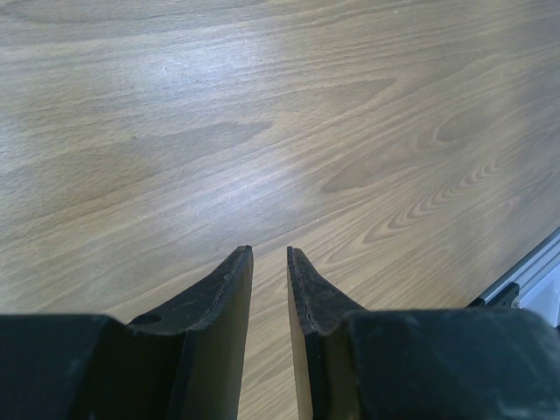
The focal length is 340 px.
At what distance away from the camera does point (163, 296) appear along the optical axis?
226 millimetres

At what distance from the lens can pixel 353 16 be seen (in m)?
0.26

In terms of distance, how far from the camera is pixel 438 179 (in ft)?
1.22

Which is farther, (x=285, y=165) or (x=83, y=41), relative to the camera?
(x=285, y=165)

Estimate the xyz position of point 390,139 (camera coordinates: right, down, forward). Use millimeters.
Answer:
(99, -69, 313)

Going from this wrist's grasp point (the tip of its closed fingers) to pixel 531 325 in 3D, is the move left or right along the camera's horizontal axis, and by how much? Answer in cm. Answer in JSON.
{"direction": "right", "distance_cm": 3.0}

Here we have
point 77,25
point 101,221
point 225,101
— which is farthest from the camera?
point 225,101

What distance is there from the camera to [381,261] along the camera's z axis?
34.7 centimetres

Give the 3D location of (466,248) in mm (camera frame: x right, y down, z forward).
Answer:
(239, 44, 441)

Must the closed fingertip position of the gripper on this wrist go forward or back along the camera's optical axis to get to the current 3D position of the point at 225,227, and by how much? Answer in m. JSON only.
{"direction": "forward", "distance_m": 0.090}

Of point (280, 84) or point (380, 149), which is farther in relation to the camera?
point (380, 149)

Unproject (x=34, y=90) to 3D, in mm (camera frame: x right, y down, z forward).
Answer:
(-121, -61, 165)

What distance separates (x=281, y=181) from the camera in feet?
0.84

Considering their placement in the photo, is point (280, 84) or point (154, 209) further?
point (280, 84)

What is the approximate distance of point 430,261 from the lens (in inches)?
15.70

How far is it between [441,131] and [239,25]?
0.24 metres

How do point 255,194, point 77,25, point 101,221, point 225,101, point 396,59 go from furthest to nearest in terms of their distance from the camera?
1. point 396,59
2. point 255,194
3. point 225,101
4. point 101,221
5. point 77,25

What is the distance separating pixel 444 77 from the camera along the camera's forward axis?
0.34 m

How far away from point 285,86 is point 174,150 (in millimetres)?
91

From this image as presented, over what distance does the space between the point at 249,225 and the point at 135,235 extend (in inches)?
3.11

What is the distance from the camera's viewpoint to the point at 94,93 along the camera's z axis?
17.9cm

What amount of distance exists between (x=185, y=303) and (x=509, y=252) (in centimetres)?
57.3

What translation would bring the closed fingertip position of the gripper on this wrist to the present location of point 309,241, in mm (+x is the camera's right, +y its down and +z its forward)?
(28, 6, 137)

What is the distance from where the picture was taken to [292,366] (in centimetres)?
31.0

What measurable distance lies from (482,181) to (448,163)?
87mm

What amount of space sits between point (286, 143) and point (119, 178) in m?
0.12

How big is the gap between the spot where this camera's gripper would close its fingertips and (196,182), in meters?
0.10
